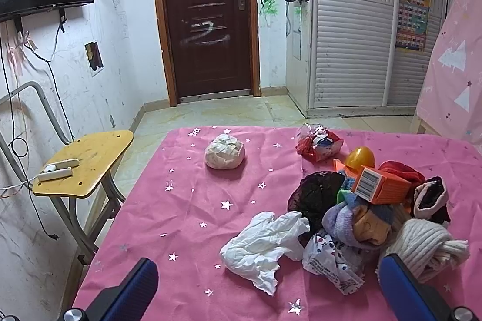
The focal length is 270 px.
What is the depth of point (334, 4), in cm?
157.5
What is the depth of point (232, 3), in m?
1.994
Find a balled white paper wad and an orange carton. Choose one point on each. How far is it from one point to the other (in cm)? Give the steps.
Balled white paper wad: pixel (224, 152), depth ~ 34.1 cm
Orange carton: pixel (381, 186), depth ~ 19.3 cm
Difference across the image ~ 14.9 cm
Depth difference = 34.1 - 19.3 = 14.8 cm
Total distance = sqrt(difference across the image**2 + depth difference**2) = sqrt(14.9**2 + 14.8**2) = 21.0 cm
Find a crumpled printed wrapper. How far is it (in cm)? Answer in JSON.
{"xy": [331, 258], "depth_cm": 20.3}
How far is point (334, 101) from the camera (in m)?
2.107
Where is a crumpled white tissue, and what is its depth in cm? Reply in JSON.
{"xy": [266, 249], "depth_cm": 23.7}
